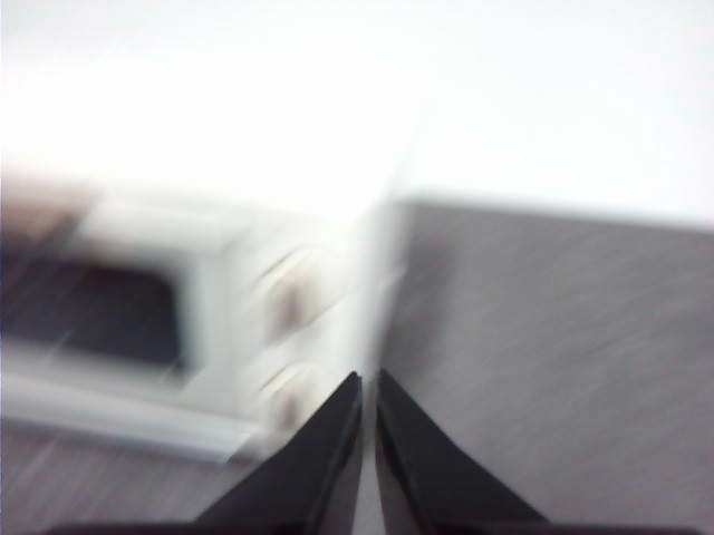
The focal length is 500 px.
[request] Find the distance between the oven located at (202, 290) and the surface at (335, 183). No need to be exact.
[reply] 97 millimetres
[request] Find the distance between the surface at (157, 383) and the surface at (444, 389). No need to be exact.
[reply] 221 millimetres
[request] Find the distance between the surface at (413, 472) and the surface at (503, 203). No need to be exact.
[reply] 682 millimetres
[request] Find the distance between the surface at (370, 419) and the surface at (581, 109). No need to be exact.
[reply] 480 millimetres
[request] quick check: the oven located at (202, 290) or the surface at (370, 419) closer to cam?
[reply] the oven located at (202, 290)
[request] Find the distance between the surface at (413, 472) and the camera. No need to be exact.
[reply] 76 millimetres
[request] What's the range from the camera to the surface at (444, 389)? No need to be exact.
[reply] 418 millimetres
